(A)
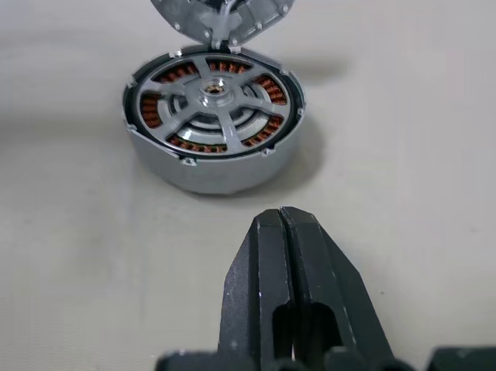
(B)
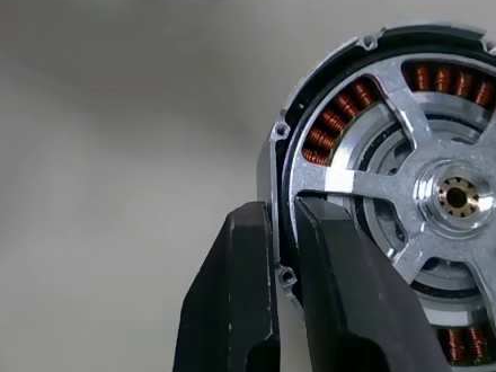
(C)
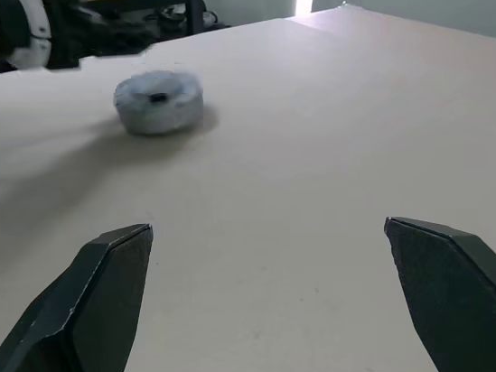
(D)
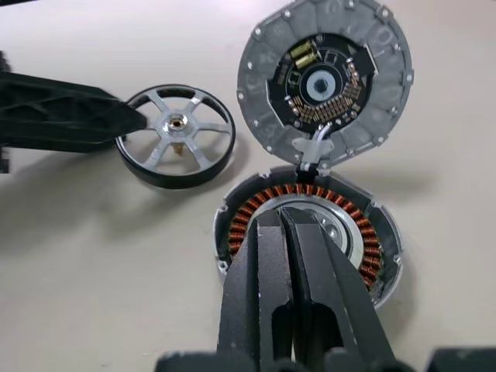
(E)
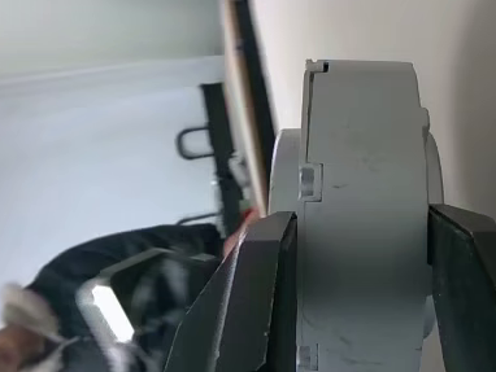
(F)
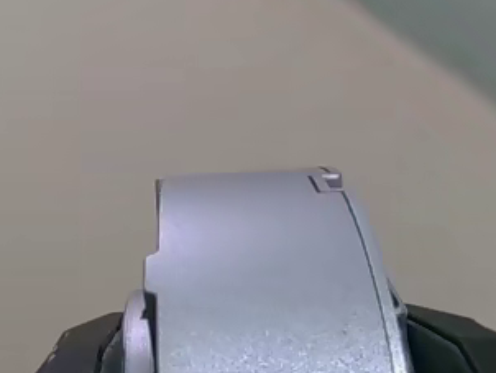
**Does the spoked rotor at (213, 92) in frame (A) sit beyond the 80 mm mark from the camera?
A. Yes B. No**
A

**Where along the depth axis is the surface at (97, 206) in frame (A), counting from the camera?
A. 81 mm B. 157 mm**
B

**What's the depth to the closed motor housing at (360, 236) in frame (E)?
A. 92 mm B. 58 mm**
A

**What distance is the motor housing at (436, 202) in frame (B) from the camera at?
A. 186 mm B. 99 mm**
B

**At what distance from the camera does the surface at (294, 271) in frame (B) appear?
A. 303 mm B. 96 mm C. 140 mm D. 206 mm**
B

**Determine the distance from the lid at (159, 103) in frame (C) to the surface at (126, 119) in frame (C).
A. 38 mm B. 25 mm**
A

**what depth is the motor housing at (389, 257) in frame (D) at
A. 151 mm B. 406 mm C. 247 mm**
A

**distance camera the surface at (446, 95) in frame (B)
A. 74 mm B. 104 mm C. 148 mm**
B

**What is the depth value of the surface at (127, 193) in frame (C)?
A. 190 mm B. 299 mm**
B

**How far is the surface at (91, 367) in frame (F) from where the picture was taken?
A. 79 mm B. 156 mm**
A

